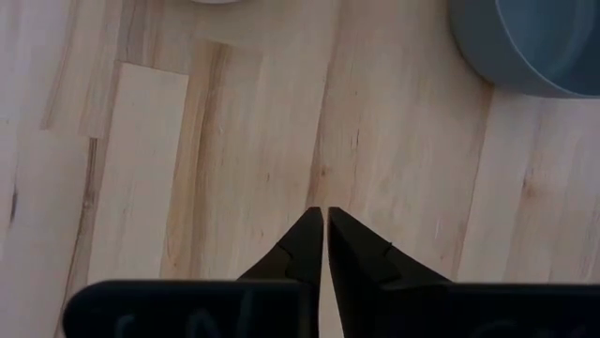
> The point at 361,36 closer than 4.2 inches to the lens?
nope
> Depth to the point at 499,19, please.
roughly 7.0 inches
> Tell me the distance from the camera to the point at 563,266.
roughly 10.6 inches
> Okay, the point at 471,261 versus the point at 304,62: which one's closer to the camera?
the point at 304,62
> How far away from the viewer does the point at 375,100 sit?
roughly 8.9 inches
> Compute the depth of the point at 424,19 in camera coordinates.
roughly 9.0 inches
